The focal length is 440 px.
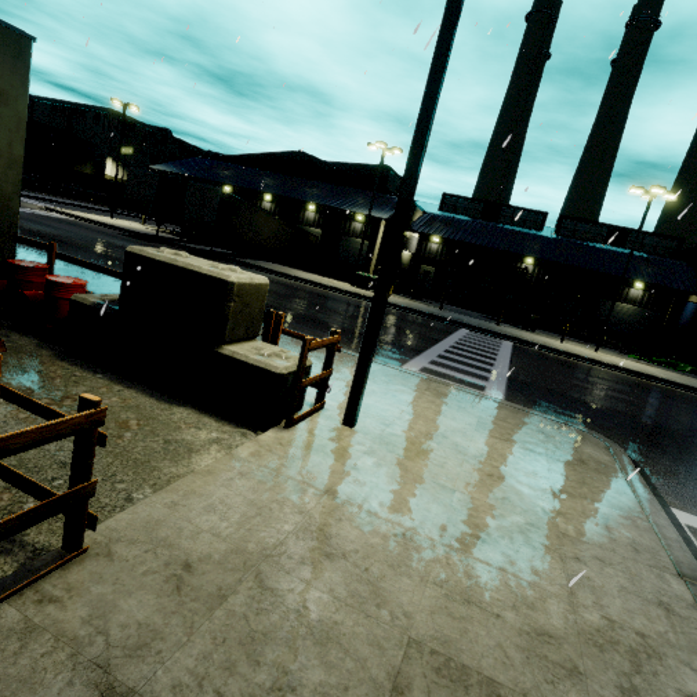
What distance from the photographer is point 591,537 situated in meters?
5.13

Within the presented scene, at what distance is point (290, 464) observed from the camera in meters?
5.18

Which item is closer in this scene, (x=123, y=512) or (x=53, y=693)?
(x=53, y=693)

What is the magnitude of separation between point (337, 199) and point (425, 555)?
3640 centimetres

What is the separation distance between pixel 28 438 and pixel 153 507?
62.9 inches

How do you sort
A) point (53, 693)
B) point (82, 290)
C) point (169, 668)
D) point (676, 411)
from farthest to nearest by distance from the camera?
point (676, 411), point (82, 290), point (169, 668), point (53, 693)

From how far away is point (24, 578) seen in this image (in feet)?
9.71

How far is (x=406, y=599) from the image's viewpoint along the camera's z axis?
3.53 m

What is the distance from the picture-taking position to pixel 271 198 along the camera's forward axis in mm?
44215

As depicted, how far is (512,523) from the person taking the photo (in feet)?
16.5

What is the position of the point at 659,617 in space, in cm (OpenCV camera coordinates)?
(285, 246, 401)

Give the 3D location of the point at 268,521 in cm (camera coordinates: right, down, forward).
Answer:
(-73, 158, 410)

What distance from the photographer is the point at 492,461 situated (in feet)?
21.8

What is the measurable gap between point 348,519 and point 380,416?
3.13 m

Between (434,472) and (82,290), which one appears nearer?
(434,472)

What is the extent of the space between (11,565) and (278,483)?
2.24m

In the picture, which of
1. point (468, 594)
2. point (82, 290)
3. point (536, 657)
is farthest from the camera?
point (82, 290)

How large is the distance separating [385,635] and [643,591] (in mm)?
2949

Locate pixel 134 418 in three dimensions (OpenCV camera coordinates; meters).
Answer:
(-2.71, 0.89, 5.70)

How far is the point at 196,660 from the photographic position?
8.81ft

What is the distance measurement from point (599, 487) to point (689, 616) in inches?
102

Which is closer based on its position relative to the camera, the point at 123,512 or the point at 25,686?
the point at 25,686

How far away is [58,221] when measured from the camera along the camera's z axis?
29.7 meters
